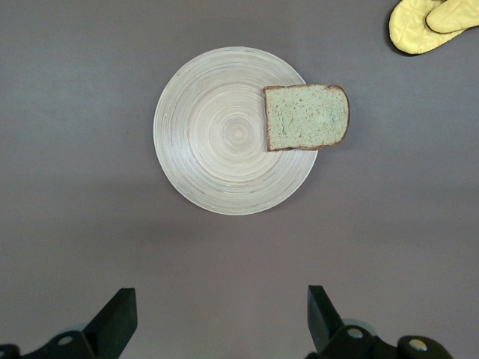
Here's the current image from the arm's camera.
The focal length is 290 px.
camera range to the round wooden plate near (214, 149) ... 56 cm
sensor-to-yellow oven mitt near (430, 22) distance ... 49 cm
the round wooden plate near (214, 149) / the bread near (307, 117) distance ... 18 cm
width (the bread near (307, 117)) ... 14 cm
